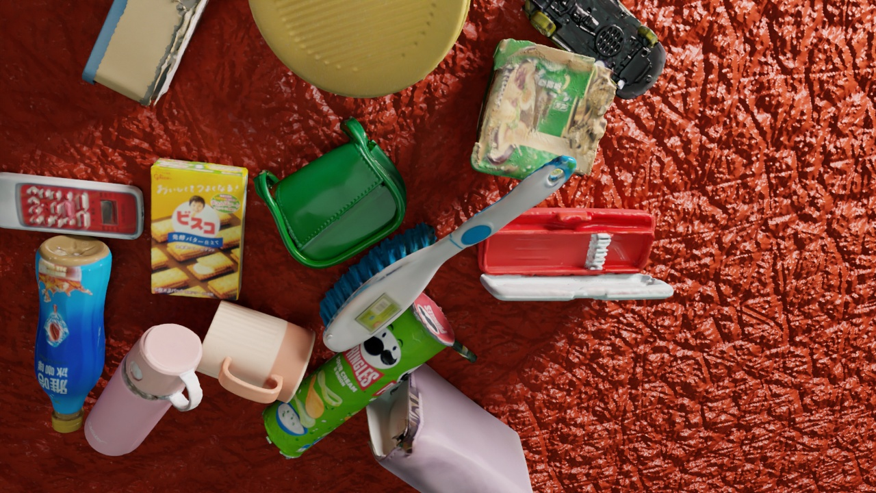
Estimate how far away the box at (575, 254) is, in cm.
67.5
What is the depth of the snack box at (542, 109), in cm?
59.8
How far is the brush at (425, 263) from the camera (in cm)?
61.3
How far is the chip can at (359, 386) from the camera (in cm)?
70.2
